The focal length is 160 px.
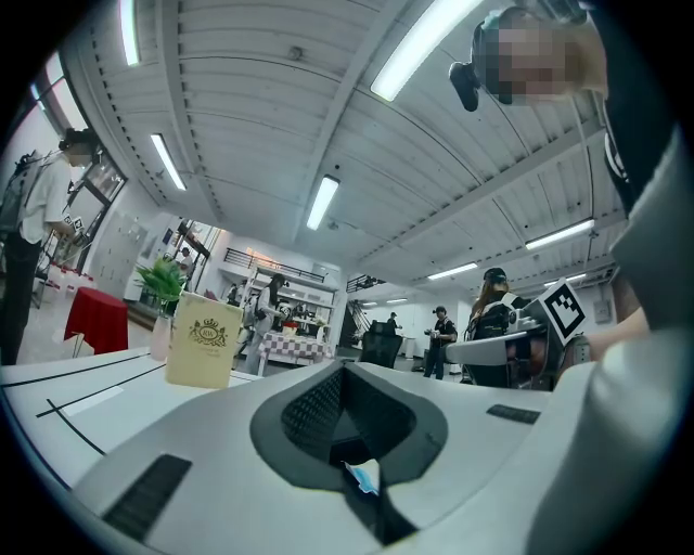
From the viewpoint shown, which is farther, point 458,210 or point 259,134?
point 458,210

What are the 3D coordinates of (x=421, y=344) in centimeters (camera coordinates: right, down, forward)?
(252.6, 232.6, 512.4)

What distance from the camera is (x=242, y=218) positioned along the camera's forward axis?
3.338m

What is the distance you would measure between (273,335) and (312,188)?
7.107ft

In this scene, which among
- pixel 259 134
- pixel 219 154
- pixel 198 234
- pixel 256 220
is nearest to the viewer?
pixel 259 134

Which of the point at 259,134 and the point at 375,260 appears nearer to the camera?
the point at 259,134

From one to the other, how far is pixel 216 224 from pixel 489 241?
6.230m

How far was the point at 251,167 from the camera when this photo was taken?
6.587ft

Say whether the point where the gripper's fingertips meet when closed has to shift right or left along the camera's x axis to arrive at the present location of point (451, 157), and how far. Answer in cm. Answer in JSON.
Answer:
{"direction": "right", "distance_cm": 120.2}

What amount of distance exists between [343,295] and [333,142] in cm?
346.8

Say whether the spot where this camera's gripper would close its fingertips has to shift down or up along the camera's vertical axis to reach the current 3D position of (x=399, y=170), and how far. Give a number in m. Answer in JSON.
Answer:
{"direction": "up", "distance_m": 1.410}

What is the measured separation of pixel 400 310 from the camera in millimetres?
5649

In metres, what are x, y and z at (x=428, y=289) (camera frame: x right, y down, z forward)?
(2.739, 0.451, 5.194)

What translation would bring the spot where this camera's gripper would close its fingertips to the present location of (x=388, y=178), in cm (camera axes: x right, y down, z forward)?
(54.4, -138.0, 187.0)

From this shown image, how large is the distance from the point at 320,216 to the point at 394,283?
3182 mm

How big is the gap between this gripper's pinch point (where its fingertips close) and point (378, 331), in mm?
2112

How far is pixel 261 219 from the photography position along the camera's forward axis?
3318 millimetres

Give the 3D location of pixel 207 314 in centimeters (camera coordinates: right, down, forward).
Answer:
(-34.3, 9.4, 32.4)

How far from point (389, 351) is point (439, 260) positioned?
9.634ft

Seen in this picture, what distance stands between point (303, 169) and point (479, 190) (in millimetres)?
2441

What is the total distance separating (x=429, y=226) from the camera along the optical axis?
2516 millimetres

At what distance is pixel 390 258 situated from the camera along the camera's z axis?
4.158 metres

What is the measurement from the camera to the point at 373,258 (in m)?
4.021

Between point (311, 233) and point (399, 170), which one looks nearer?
point (399, 170)

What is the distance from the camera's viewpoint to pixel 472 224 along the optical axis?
240.3 cm

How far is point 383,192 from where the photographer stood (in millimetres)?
2233

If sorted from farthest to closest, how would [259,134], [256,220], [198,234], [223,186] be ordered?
[198,234] → [256,220] → [223,186] → [259,134]
